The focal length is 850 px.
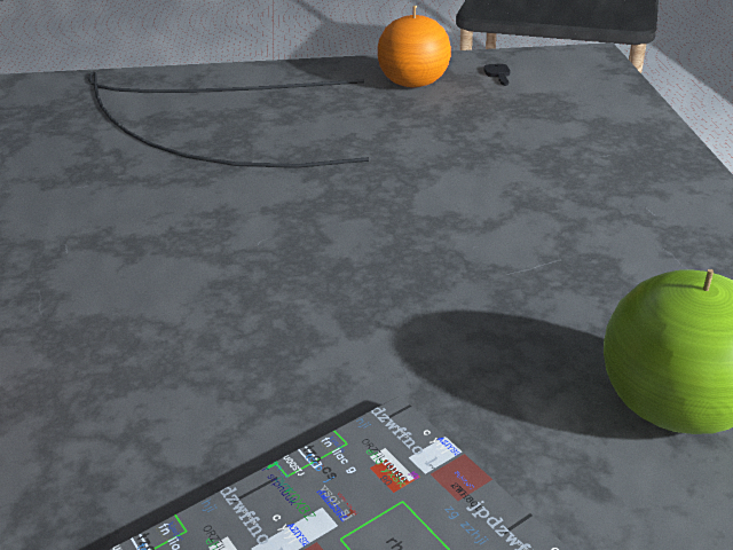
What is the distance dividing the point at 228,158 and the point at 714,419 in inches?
15.72

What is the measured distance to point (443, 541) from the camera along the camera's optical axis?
34.5 cm

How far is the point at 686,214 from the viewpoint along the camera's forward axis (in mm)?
563

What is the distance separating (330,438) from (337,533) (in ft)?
0.174

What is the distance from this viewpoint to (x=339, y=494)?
14.41 inches

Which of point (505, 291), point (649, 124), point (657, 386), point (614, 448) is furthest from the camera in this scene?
point (649, 124)

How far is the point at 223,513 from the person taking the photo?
1.177ft

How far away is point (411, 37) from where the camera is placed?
701 mm

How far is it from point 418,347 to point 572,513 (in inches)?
4.99

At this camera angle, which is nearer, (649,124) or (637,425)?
(637,425)

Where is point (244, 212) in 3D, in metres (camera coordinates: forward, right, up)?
(0.576, -0.082, 0.042)

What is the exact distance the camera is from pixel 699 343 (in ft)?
1.188

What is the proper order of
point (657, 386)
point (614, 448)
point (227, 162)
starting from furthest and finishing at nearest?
1. point (227, 162)
2. point (614, 448)
3. point (657, 386)

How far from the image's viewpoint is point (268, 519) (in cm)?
35.6

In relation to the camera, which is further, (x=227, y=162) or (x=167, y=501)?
(x=227, y=162)

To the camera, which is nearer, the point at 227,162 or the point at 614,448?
the point at 614,448

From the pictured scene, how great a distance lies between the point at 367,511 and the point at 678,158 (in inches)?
15.66

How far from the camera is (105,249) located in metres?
0.543

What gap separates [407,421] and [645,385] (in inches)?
4.26

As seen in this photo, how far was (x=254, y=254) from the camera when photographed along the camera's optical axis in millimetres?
534

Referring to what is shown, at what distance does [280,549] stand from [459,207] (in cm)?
29.6

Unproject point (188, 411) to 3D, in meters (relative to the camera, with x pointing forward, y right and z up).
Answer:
(0.422, -0.088, -0.068)

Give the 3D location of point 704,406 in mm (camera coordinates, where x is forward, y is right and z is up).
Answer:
(366, 145, -56)
